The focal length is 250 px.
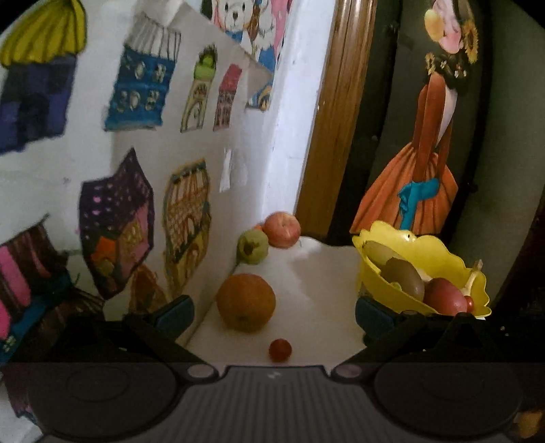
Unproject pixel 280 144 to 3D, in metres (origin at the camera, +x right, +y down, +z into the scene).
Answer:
(0.011, -0.176, 0.462)

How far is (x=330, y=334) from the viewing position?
297mm

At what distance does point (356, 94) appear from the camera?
39.6 centimetres

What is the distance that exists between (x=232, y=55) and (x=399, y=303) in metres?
0.286

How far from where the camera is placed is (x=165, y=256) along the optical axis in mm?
160

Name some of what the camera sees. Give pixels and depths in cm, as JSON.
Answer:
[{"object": "yellow bowl", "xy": [439, 252], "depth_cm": 35.7}]

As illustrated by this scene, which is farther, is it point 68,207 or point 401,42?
point 401,42

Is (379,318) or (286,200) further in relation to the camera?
(286,200)

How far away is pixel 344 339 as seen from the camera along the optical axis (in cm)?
29.1

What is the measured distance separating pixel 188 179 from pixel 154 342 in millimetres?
131

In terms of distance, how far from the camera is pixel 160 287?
15.9cm

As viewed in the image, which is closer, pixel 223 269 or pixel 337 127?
pixel 223 269

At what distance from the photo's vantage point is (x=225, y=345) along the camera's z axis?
0.834 feet

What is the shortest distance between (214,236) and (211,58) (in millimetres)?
173

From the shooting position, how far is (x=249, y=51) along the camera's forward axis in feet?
0.671

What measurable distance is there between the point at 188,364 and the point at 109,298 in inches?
2.88

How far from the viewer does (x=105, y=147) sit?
3.31 inches

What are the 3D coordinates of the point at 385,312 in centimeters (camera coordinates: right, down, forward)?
(5.3, 3.6, 10.9)
